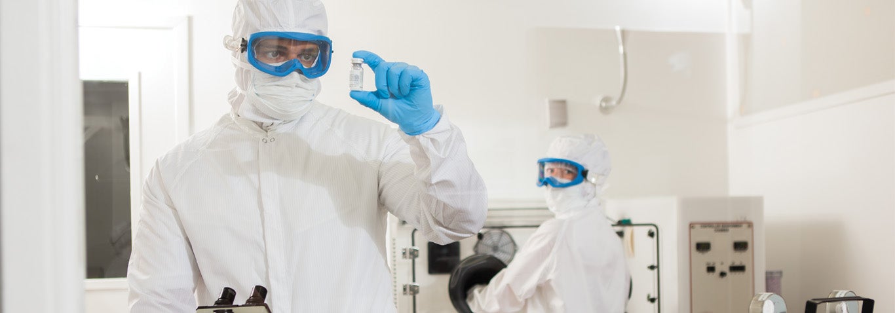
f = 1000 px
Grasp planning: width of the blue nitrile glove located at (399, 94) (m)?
~0.10m
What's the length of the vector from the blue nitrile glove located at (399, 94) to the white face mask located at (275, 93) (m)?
~0.25m
